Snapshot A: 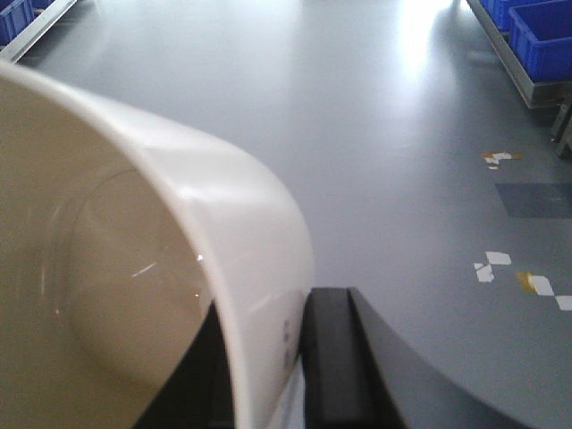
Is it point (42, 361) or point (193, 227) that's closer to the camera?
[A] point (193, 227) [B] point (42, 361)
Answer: A
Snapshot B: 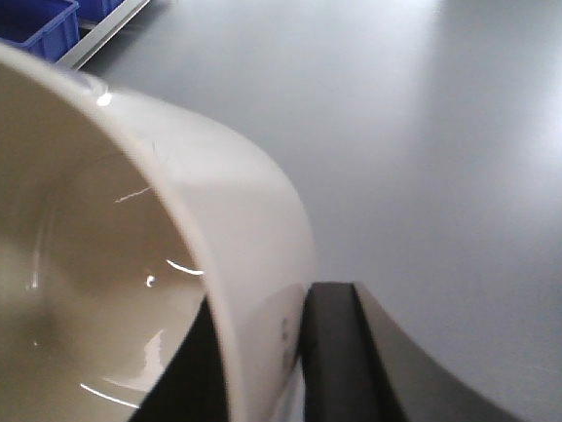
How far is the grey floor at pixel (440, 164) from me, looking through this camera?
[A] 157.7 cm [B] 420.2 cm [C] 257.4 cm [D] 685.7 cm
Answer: A
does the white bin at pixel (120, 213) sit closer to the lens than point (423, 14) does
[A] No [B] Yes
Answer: B
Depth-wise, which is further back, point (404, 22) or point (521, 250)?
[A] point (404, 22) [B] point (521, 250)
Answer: A
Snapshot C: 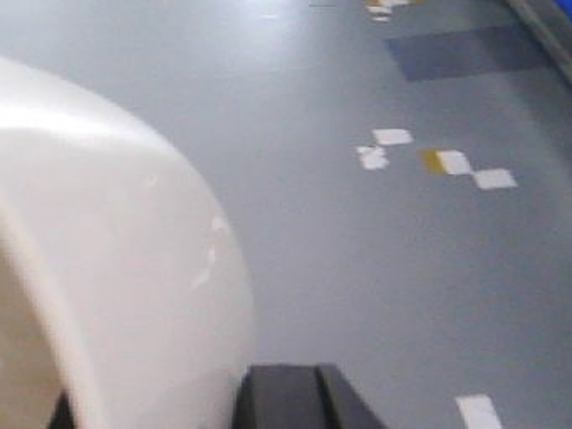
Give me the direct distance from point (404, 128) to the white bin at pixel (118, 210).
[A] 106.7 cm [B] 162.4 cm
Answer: B
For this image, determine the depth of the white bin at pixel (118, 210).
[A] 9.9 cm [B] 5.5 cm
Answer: A
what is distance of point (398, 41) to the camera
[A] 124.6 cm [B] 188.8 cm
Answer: B
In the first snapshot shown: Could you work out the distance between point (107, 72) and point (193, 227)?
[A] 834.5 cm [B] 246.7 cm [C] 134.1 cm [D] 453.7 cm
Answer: B
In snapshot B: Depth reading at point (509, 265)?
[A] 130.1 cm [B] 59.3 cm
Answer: A
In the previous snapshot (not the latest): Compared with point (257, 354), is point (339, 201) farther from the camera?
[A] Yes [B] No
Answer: A
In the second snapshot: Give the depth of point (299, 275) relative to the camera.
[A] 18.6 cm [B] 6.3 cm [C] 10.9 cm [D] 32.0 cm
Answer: C
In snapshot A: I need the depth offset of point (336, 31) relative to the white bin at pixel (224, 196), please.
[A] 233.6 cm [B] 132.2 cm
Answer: A
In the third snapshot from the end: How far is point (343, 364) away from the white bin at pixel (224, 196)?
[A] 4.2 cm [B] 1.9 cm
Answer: A
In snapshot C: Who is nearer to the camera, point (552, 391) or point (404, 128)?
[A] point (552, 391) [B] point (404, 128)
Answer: A
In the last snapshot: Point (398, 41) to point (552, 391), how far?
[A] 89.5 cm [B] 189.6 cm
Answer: A
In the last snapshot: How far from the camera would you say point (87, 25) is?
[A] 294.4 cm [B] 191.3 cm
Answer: B
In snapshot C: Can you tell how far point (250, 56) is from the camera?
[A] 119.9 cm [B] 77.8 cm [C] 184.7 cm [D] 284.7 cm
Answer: C
